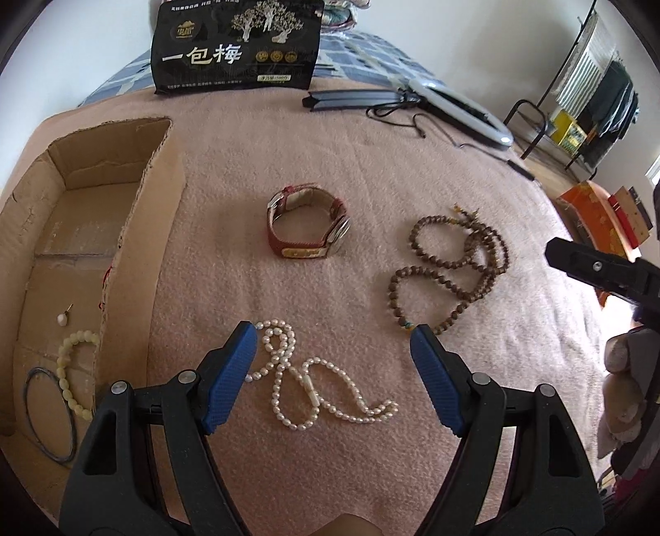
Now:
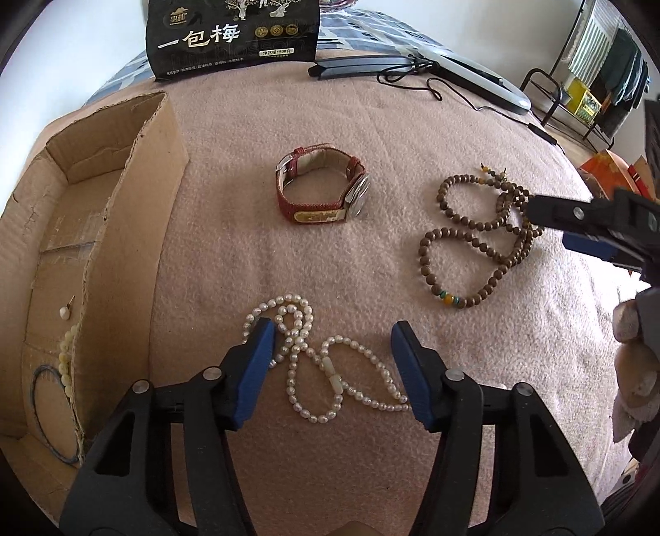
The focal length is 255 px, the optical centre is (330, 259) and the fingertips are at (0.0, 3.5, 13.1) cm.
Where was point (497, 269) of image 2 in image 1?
[460, 304]
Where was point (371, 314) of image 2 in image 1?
[344, 340]
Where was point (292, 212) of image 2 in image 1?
[280, 247]
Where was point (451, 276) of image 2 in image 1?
[416, 310]
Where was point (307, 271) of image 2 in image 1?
[291, 300]
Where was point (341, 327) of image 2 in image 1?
[318, 349]
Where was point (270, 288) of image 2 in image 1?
[258, 313]
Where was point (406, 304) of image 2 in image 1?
[375, 333]
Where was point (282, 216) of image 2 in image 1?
[271, 249]
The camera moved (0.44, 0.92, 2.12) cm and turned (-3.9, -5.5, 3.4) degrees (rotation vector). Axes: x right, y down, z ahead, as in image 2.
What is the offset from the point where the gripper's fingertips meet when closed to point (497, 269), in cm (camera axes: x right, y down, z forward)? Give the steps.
Match in image 1: (460, 304)
Lens distortion: too large to triangulate
Estimated depth: about 14.2 cm
Right of the camera: about 11.0 cm
Down from the camera: about 0.7 cm
Offset = (right, down, depth) - fingertips = (11.0, 0.7, 14.2) - (0.0, 3.5, 13.1) = (11.0, -2.8, 1.1) cm
Between the fingers? no
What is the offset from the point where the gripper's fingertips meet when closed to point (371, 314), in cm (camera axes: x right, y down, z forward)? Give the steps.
Match in image 1: (344, 340)
Lens distortion: small
With the camera's turn undone = (344, 340) rotated by (3.9, 5.5, -3.4) degrees = (373, 320)
Parallax in y = 320 - 314 = 6 px, too small to triangulate
Estimated depth: about 12.8 cm
Right of the camera = (x - centre x) * depth / focal length = (371 - 330) * 12.8 / 255 = 2.1 cm
Down from the camera = (y - centre y) * depth / focal length = (314 - 259) * 12.8 / 255 = 2.8 cm
Offset = (right, down, depth) - fingertips = (2.1, 2.8, 12.8) - (0.0, 3.5, 13.1) = (2.1, -0.7, -0.3) cm
Between the fingers? maybe
